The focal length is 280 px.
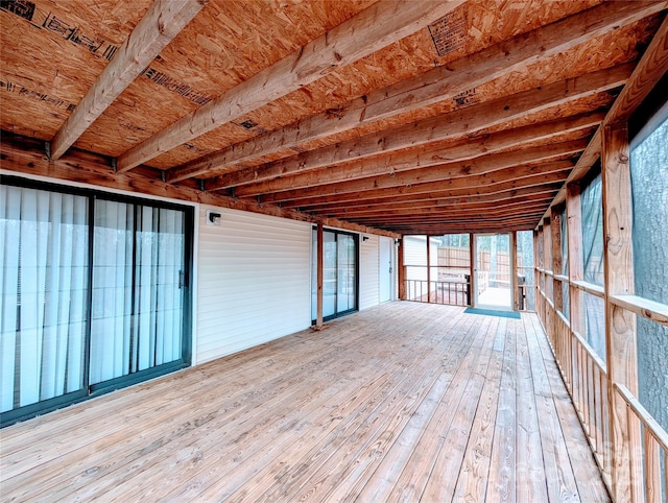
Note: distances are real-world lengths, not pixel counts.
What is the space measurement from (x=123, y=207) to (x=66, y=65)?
199 centimetres

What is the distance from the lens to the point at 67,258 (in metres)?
2.81

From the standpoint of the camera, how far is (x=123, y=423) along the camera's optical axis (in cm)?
253

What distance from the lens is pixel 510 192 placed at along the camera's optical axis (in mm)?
3934

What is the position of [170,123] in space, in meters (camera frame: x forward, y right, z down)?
(2.23, -1.28, -1.00)

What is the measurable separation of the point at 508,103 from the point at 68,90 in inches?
109

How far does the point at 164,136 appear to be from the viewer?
2.30m

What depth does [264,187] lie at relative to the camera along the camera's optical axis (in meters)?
3.86

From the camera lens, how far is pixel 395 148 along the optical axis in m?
2.35

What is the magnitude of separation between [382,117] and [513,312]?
25.0 ft

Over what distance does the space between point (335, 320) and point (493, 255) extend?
6434 mm

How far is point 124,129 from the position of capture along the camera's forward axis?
234cm

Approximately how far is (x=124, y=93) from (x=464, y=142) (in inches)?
101

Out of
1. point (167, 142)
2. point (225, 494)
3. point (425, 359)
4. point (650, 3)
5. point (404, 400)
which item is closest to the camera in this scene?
point (650, 3)

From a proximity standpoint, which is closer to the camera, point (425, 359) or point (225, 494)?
point (225, 494)

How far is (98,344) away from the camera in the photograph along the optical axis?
302cm

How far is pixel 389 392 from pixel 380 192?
102 inches

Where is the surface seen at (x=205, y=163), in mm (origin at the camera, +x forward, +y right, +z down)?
(2980, -1350, -924)

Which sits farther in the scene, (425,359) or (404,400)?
(425,359)

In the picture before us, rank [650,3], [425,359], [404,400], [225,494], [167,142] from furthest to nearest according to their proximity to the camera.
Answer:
[425,359] → [404,400] → [167,142] → [225,494] → [650,3]

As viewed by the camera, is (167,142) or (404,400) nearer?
(167,142)

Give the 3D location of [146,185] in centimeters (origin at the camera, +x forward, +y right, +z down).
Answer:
(337, -222, -78)

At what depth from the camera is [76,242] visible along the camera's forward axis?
2.88 metres
